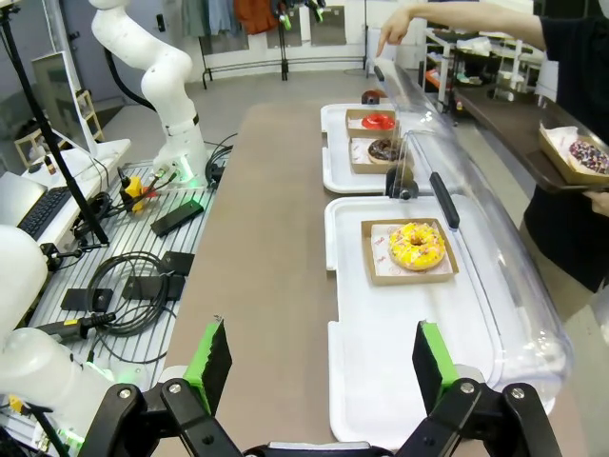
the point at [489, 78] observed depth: 263.3 cm
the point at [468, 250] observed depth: 31.9 cm
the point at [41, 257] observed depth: 38.3 cm
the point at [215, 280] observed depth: 57.1 cm
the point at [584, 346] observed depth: 122.0 cm
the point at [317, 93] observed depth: 328.4 cm
